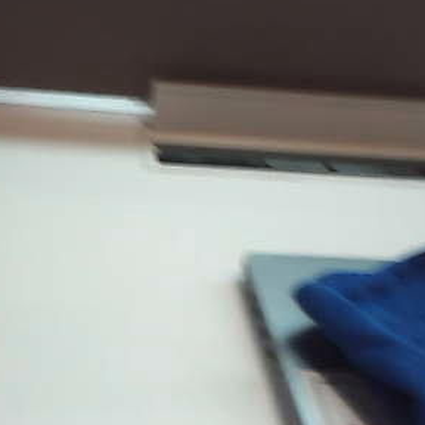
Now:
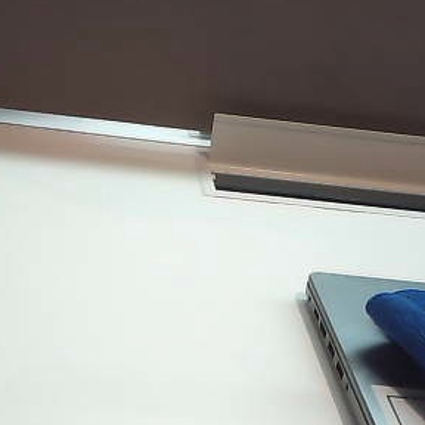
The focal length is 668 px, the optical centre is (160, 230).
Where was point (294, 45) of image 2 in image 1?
[231, 10]
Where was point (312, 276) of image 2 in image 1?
[245, 256]
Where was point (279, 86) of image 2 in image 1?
[218, 52]
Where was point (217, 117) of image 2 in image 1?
[157, 84]
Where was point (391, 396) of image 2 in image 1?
[317, 382]
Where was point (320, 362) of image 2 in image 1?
[254, 347]
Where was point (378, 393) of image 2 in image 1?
[305, 379]
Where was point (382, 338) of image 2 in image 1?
[309, 324]
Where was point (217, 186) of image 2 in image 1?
[160, 159]
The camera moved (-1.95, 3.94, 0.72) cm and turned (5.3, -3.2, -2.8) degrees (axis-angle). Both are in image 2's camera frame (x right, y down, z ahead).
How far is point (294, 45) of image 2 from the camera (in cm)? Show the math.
Match in image 1: (231, 10)
Lens distortion: small
Without the rotation = (231, 10) rotated by (-5.3, 3.2, 2.8) degrees = (276, 80)
Shift in y = 80 - 45 = 35 px
Pixels from centre = 80 - 230 = -150 px
Depth = (focal length * move down - pixels from centre * move ahead) / shift = (668 * 3.94 - (-150) * 0.72) / 35 = (2631.92 - (-108)) / 35 = 2739.92 / 35 = 78.3 cm
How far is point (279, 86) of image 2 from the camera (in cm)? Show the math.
Match in image 1: (218, 52)
Lens distortion: small
Without the rotation = (218, 52) rotated by (-5.3, 3.2, 2.8) degrees = (261, 120)
Shift in y = 120 - 86 = 34 px
Pixels from centre = 120 - 230 = -110 px
Depth = (focal length * move down - pixels from centre * move ahead) / shift = (668 * 3.94 - (-110) * 0.72) / 34 = (2631.92 - (-79.2)) / 34 = 2711.12 / 34 = 79.7 cm
